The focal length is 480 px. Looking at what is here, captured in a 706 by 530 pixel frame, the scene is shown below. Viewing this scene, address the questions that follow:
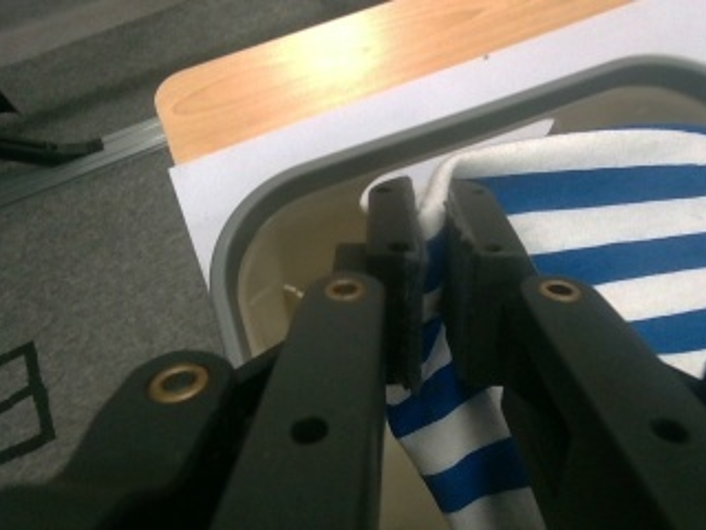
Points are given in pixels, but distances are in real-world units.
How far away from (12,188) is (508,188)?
1.303 metres

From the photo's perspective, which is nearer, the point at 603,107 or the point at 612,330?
the point at 612,330

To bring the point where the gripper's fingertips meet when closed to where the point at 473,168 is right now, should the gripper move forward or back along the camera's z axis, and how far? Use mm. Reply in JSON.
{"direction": "forward", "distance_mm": 29}

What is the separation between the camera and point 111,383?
92.4 centimetres

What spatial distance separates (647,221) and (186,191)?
222mm

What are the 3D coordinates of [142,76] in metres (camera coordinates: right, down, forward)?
(-0.539, -0.487, 1.278)

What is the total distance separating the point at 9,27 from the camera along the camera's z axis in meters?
1.398

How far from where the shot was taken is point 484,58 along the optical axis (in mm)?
290

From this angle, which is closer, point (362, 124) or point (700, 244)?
point (700, 244)

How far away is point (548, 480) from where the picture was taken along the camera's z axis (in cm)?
7.3

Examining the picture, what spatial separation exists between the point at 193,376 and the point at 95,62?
1508mm

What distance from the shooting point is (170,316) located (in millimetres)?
969

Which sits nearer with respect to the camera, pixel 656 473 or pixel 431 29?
pixel 656 473

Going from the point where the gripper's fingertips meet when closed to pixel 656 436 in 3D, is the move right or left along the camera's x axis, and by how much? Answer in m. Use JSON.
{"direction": "right", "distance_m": 0.020}

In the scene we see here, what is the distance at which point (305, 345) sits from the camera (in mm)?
69

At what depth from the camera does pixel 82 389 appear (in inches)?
36.39

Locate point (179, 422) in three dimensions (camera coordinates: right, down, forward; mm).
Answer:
(-21, 19, 60)

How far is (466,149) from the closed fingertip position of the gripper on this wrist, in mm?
76

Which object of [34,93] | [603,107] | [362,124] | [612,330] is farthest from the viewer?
[34,93]

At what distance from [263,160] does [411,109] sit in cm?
8.9

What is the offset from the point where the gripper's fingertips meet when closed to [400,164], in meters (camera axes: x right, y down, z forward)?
(0.003, -0.030, 0.058)

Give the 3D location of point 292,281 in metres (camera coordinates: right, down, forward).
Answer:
(-0.023, 0.006, 0.188)

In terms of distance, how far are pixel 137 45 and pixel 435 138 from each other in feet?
4.690

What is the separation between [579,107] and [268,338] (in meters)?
0.143

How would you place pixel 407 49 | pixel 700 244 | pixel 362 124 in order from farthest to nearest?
pixel 407 49 → pixel 362 124 → pixel 700 244

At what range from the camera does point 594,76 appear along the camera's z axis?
16.3cm

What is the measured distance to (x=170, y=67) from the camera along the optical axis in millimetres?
1283
